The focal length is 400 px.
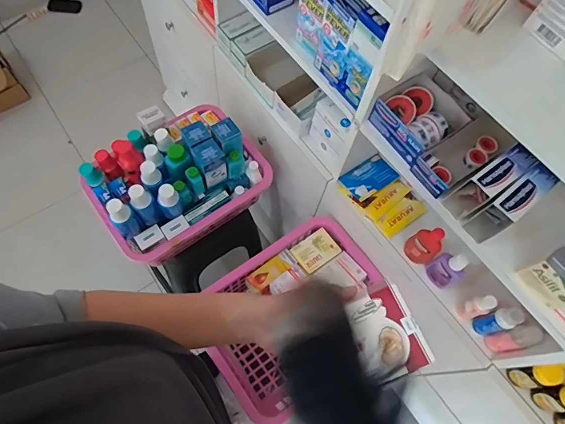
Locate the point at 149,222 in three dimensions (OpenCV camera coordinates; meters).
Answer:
(-0.316, 0.024, 0.939)

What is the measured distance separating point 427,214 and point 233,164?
473 mm

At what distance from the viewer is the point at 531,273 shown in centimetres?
59.4

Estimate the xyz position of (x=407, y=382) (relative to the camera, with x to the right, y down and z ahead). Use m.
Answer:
(0.364, 0.497, 1.183)

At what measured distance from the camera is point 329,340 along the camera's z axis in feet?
1.221

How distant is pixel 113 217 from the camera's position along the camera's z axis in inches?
32.91

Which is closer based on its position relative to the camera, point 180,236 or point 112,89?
point 180,236

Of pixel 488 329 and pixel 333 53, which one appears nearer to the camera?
pixel 333 53

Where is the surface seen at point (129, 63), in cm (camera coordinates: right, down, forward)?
(-73.6, -71.2, 189.3)

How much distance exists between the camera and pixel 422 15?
0.407 m

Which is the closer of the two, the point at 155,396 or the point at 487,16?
the point at 155,396

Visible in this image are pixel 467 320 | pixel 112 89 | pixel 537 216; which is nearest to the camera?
pixel 537 216

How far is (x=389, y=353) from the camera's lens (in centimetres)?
36.5

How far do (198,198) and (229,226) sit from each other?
14.2cm

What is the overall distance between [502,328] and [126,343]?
0.674 meters

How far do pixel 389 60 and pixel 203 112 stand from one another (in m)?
0.701

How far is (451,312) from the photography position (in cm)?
81.1

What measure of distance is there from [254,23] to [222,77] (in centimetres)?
18.6

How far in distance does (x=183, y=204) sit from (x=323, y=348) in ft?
2.152

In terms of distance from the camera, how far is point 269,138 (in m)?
1.128

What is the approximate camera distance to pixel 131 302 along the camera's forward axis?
1.404 feet

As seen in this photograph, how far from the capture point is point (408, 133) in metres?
0.662

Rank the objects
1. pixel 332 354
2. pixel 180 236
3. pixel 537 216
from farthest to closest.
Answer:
pixel 180 236 → pixel 537 216 → pixel 332 354
